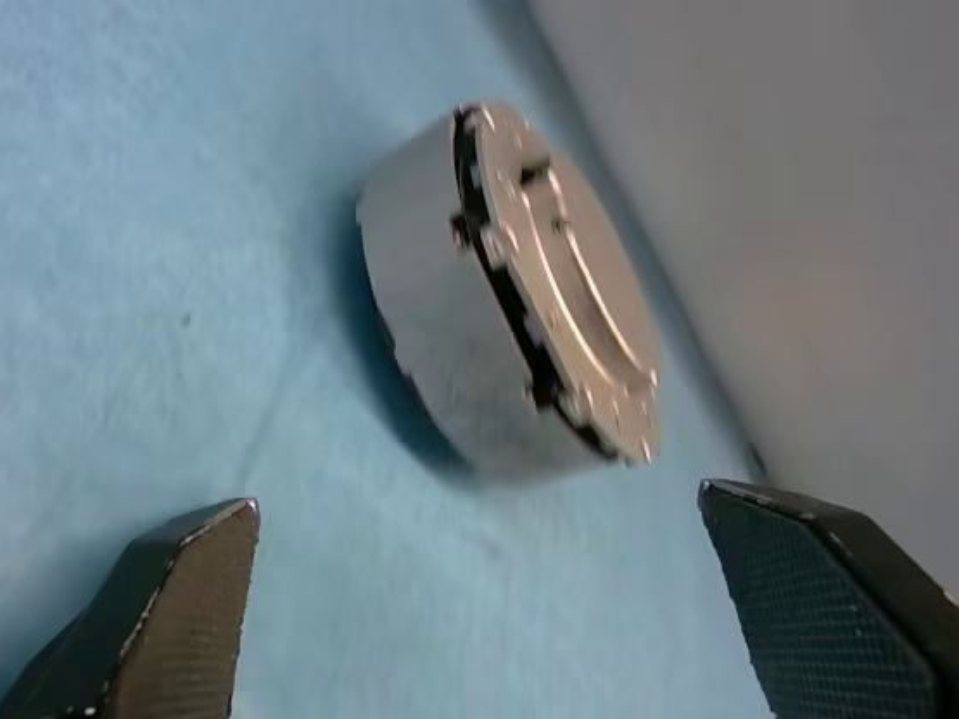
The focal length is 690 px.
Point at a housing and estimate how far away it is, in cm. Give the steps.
Pixel: (446, 329)
Endpoints: (428, 125), (584, 466)
Apparent span = sqrt((584 - 428)**2 + (466 - 125)**2) = 375 px
True span ~ 8.0 cm
Depth = focal length * true span / apparent span = 690 * 8.0 / 375 = 14.7 cm
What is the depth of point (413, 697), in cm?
13.1
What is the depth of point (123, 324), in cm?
10.3
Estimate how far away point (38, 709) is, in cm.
5.9
